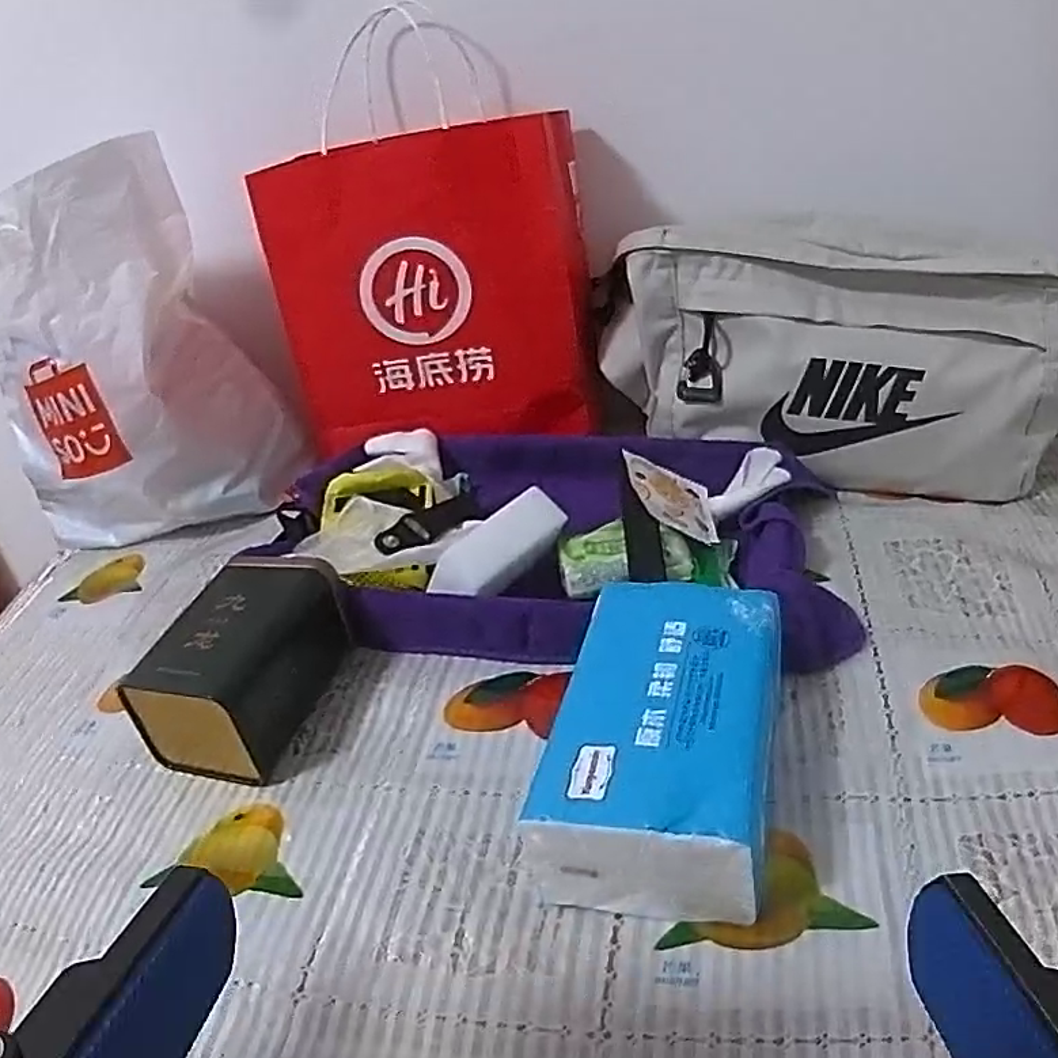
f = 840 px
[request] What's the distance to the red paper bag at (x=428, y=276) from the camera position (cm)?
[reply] I'd say 56.0 cm.
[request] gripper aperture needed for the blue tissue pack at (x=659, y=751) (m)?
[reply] Close to 0.088 m.
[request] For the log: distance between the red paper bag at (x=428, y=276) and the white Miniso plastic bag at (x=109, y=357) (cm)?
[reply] I'd say 24.4 cm.
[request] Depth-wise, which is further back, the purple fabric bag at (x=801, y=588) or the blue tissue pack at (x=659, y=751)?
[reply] The purple fabric bag, it's more distant.
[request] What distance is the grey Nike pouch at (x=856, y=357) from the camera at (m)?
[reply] Around 0.518 m.
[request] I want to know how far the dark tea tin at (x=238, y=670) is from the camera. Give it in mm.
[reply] It's roughly 389 mm from the lens.
